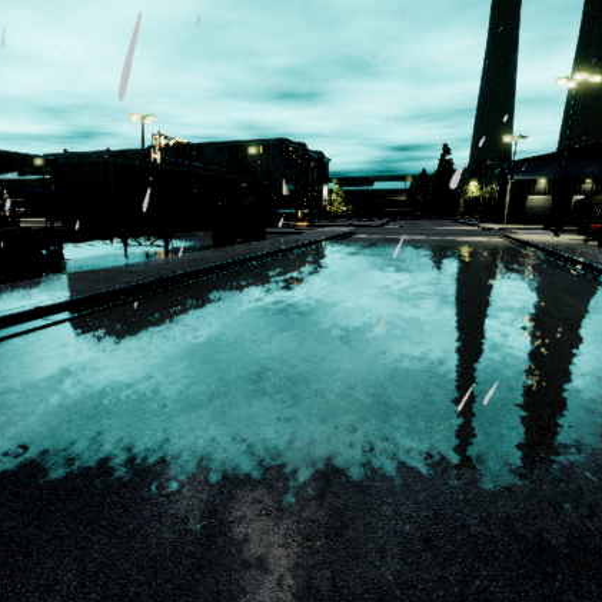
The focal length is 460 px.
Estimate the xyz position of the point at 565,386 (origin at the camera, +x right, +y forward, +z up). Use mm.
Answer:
(3032, 5707, -1010)

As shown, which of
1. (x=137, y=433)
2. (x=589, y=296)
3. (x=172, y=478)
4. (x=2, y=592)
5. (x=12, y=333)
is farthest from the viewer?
(x=589, y=296)

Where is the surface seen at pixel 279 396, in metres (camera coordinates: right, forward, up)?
(-0.26, 4.99, -1.06)

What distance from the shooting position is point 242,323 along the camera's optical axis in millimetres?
8126

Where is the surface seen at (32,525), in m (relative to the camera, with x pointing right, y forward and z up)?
(-1.74, 2.74, -1.45)

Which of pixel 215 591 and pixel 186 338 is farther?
pixel 186 338

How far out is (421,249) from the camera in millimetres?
25025

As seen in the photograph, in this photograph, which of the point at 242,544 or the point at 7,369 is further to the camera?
the point at 7,369

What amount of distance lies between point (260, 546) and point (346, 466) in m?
1.13

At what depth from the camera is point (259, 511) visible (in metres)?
3.07

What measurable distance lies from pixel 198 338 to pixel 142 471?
149 inches

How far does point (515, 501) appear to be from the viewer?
340 cm

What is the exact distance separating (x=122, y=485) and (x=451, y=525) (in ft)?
7.51

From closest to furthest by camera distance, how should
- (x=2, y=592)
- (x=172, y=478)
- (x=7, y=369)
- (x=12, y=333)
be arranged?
(x=2, y=592) < (x=172, y=478) < (x=7, y=369) < (x=12, y=333)

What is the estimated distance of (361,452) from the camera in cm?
392

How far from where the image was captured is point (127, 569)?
8.11ft

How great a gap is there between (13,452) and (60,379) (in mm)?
1707

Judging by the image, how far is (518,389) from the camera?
5547 millimetres

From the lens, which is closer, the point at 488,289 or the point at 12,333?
the point at 12,333

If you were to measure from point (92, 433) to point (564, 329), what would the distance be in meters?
7.86

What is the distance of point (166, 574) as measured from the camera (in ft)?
8.10

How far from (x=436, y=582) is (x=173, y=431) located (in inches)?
96.6

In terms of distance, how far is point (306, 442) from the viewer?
4032 mm
